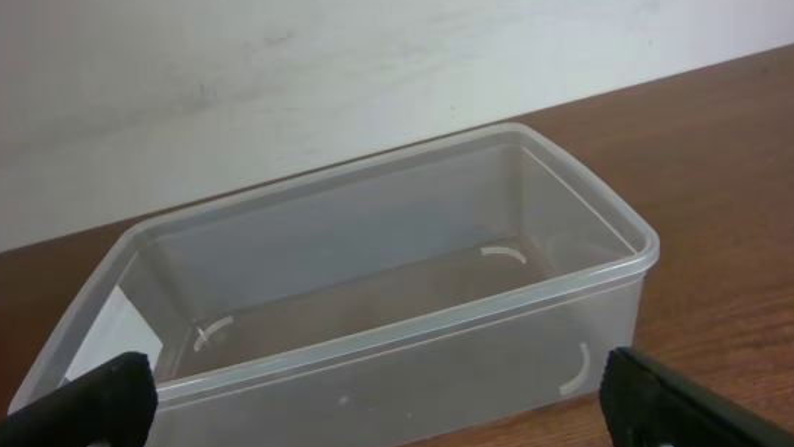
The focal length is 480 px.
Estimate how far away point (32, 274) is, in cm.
56.5
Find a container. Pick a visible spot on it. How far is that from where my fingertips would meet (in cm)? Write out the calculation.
Where the fingertips would meet: pixel (378, 375), depth ≈ 9.5 cm
Container: pixel (382, 302), depth ≈ 37.4 cm
Ahead = object depth - fingertip depth = 37.4 - 9.5 = 27.9 cm
Right of the fingertips ≈ 0.1 cm
Down from the fingertips ≈ 4.1 cm
Straight-line distance = √(ahead² + right² + down²) = √(27.9² + 0.1² + 4.1²) = 28.2 cm
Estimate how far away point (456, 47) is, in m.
0.580
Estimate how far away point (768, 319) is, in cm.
28.1
